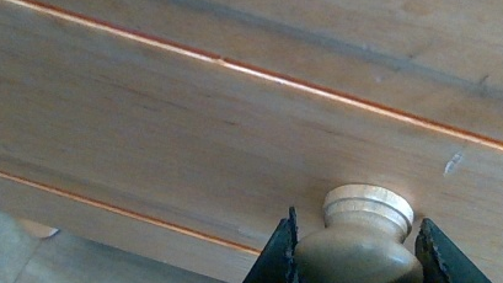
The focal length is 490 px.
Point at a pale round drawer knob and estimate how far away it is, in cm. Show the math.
Pixel: (356, 265)
Endpoints: (295, 249), (406, 249)
Apparent span = 406 - 295 = 111 px
Real span ≈ 2.0 cm
Distance from the camera = focal length · real span / apparent span = 490 · 2.0 / 111 = 8.8 cm
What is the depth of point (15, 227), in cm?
41.2
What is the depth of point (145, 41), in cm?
7.5
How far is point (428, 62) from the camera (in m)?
0.068
